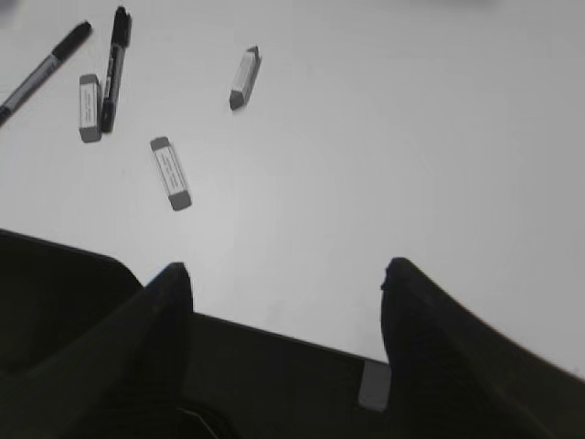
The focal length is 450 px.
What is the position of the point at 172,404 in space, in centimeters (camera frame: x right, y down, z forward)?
(-2.8, 4.7, 10.4)

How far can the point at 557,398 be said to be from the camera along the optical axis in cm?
6.3

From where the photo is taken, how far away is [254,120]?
385mm

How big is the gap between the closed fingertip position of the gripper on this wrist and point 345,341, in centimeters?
20.5

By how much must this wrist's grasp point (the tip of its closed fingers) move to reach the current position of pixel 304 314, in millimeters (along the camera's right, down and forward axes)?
(8, 54, 196)

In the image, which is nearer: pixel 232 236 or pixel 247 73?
pixel 232 236

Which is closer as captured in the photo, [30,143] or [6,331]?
[30,143]

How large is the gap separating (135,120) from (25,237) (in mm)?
125

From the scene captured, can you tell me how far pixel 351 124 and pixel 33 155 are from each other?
26.4cm

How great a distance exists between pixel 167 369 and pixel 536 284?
0.306 m

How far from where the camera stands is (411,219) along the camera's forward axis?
348 millimetres

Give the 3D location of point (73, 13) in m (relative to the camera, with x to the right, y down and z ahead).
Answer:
(-0.211, -0.181, 0.431)

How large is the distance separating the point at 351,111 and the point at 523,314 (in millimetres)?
206

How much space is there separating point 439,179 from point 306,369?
29.07 inches

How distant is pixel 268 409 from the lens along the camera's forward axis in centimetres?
95.6

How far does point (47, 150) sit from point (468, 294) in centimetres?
34.9

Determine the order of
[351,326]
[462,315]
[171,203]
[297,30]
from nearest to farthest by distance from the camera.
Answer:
1. [462,315]
2. [351,326]
3. [171,203]
4. [297,30]

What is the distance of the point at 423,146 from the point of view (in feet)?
1.231

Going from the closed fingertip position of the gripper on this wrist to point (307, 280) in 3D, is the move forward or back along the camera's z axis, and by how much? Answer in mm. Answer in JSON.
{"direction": "forward", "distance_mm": 207}

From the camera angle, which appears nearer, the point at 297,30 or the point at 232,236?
the point at 232,236

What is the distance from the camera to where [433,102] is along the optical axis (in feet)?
1.292

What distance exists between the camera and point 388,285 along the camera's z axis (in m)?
0.114

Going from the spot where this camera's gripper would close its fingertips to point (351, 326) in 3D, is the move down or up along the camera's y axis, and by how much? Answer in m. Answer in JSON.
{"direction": "down", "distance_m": 0.061}

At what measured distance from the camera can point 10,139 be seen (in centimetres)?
37.6

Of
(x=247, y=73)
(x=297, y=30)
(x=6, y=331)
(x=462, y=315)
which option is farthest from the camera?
(x=6, y=331)

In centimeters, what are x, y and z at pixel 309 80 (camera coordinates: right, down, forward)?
(1.3, -10.9, 40.2)

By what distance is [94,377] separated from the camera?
0.070m
